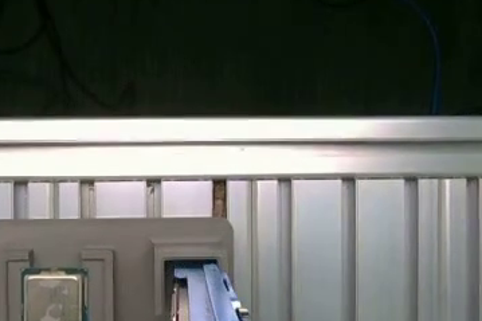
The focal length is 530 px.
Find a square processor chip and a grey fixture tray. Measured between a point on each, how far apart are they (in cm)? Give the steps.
Square processor chip: pixel (53, 301), depth ≈ 30.0 cm
Grey fixture tray: pixel (118, 243), depth ≈ 31.3 cm
Gap across the image ≈ 4.7 cm
Depth gap = 31.3 - 30.0 = 1.3 cm
Distance = √(gap across the image² + depth gap²) = √(4.7² + 1.3²) = 4.9 cm
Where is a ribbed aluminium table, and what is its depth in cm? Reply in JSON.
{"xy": [426, 284], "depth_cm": 33.1}
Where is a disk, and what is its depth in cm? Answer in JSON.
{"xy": [210, 317], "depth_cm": 17.4}
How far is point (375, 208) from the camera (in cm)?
32.9
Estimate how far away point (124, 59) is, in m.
1.14
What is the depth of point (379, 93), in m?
1.16
